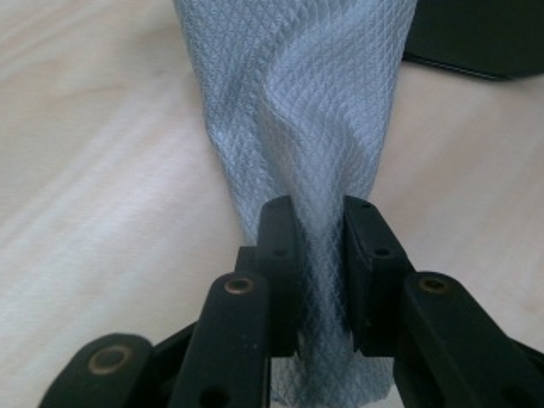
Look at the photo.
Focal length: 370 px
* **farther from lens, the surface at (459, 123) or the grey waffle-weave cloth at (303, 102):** The surface at (459, 123)
